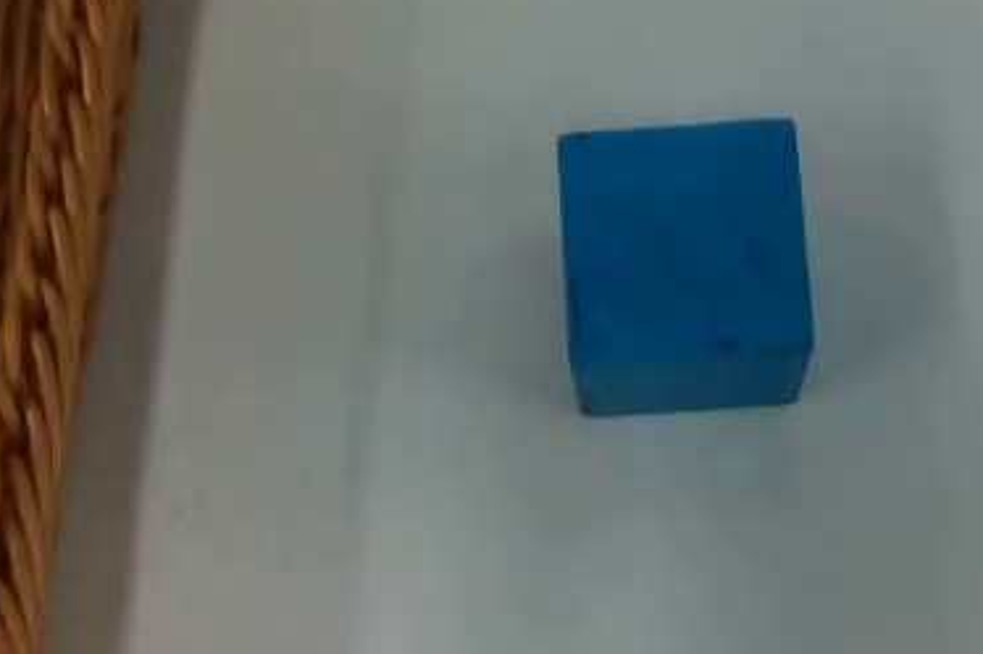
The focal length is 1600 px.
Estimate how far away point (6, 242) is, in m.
0.37
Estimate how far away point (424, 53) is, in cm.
38.8
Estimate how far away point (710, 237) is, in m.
0.32
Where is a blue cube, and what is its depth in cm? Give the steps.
Pixel: (687, 263)
Endpoints: (567, 275), (809, 260)
Size in pixels = √((809 - 567)² + (275 - 260)²) = 242 px
True size ≈ 4.8 cm
Depth = focal length × true size / size in pixels = 1600 × 4.8 / 242 = 31.7 cm
